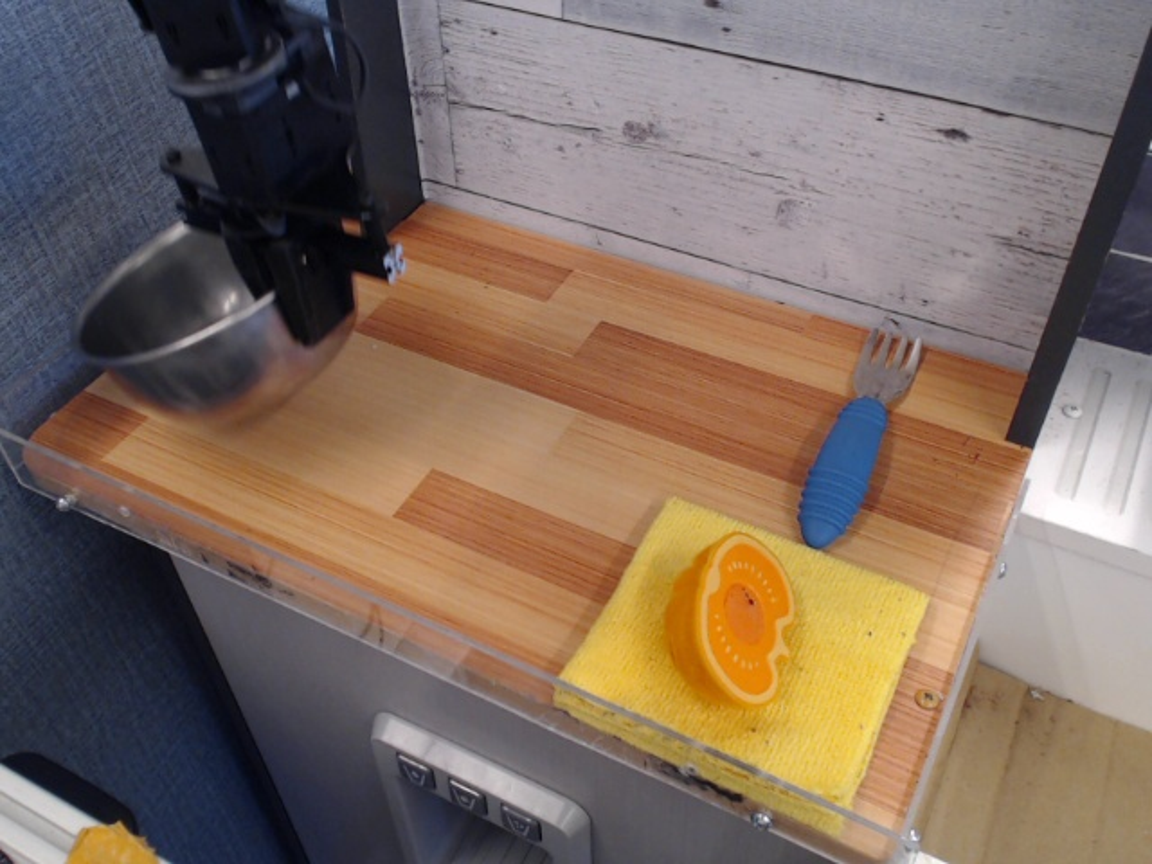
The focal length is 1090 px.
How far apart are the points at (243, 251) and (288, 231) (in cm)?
2.2
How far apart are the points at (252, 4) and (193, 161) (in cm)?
7.9
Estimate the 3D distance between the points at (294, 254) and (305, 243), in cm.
0.5
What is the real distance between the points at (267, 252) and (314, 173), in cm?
3.9
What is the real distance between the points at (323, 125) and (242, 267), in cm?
6.3
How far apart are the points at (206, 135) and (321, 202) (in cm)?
4.4
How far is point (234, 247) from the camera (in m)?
0.403
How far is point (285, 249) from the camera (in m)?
0.387
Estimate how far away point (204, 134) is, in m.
0.372
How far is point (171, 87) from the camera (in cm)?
35.0
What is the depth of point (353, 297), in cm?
42.7
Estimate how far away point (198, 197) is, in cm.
42.1
